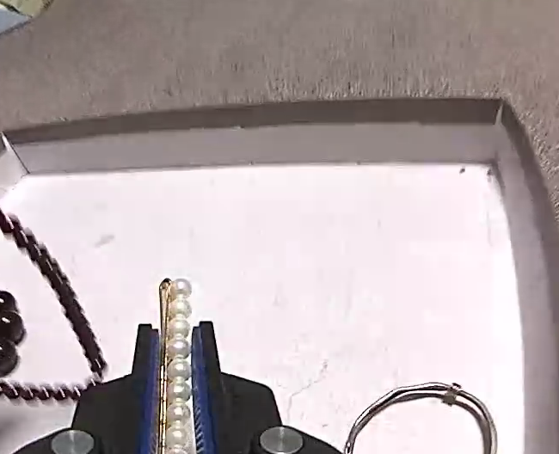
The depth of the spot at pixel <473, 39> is forty centimetres.
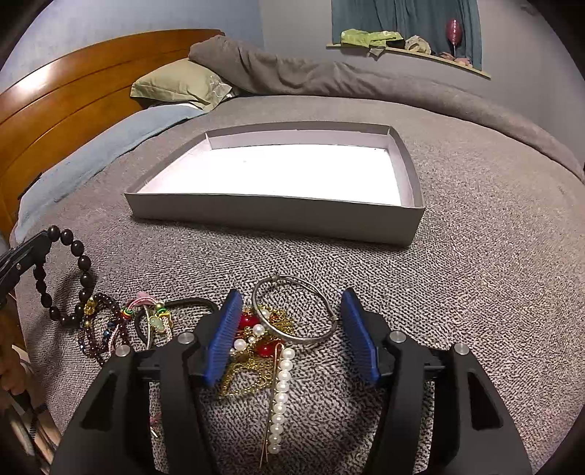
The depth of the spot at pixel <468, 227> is fifteen centimetres.
